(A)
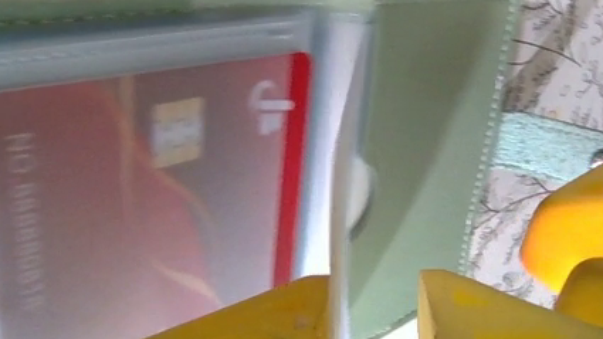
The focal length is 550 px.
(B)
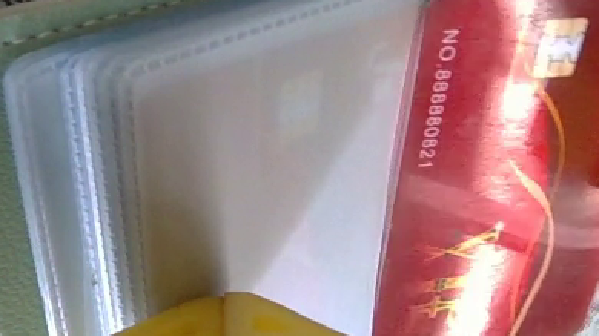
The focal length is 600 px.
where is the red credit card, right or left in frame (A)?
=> left
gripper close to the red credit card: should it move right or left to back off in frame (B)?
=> left
